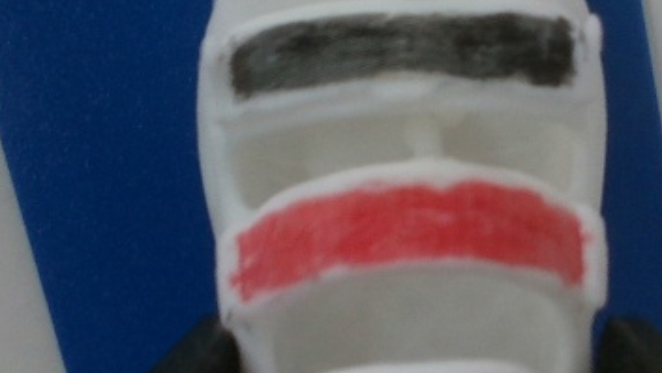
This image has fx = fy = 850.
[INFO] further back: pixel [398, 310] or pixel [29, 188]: pixel [29, 188]
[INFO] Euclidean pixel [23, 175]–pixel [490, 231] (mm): 86
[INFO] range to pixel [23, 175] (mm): 145
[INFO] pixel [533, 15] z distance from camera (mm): 98
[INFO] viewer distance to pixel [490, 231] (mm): 94
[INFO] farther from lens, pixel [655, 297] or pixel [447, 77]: pixel [655, 297]
